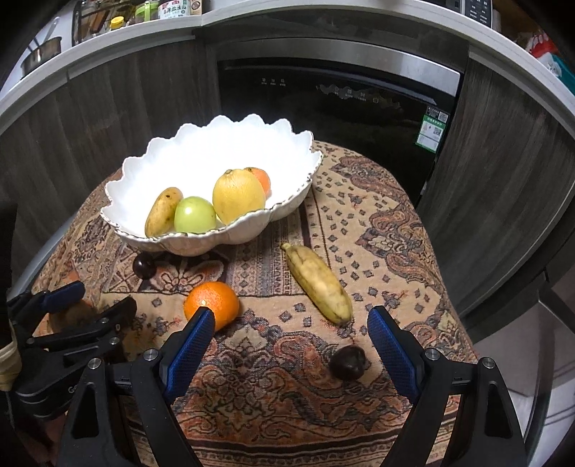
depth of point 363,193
30.2cm
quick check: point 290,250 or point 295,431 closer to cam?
Point 295,431
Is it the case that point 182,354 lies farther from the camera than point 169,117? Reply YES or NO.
NO
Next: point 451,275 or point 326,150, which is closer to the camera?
Point 326,150
